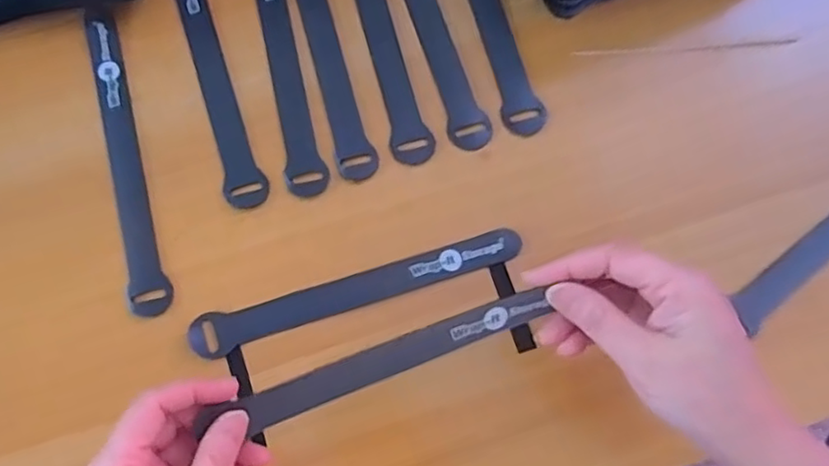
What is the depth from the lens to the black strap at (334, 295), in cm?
37.0
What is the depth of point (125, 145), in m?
0.379
